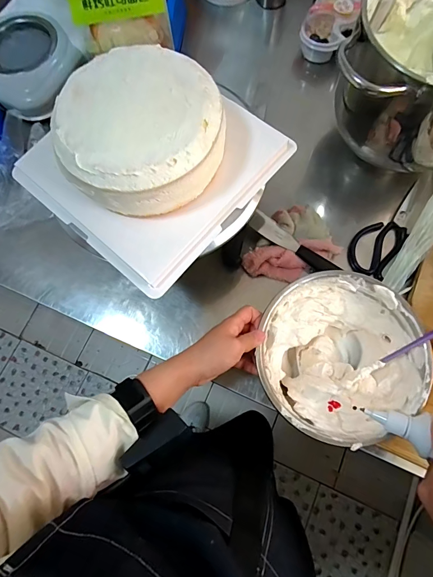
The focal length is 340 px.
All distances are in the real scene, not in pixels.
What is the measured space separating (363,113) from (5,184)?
1.883 ft

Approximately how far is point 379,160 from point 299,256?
20.0 cm

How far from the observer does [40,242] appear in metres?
0.571

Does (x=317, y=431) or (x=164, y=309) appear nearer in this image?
(x=317, y=431)

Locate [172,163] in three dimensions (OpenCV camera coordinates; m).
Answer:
(-0.045, -0.127, 0.347)

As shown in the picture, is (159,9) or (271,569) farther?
(159,9)

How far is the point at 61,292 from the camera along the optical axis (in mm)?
548

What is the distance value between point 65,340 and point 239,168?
1.110 metres

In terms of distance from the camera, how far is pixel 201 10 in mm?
752

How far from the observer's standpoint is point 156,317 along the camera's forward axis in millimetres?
529

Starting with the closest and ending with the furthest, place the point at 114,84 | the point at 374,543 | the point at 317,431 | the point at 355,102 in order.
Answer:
the point at 114,84 < the point at 317,431 < the point at 355,102 < the point at 374,543

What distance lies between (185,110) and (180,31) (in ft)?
1.390

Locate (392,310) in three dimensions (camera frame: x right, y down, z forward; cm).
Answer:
(22.9, 2.8, 44.8)

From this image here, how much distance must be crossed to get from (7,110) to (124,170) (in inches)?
17.12

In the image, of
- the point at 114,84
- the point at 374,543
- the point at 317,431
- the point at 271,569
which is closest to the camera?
the point at 271,569

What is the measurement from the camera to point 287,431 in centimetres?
117.8

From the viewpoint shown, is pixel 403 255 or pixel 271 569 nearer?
pixel 271 569

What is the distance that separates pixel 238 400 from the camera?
1231 mm

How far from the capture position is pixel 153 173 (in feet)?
1.136

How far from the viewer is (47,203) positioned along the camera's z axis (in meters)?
0.446

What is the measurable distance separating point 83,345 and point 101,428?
1036 mm

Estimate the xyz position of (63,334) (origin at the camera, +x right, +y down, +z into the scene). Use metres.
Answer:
(-0.581, 0.173, 1.300)

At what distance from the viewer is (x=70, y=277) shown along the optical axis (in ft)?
1.823
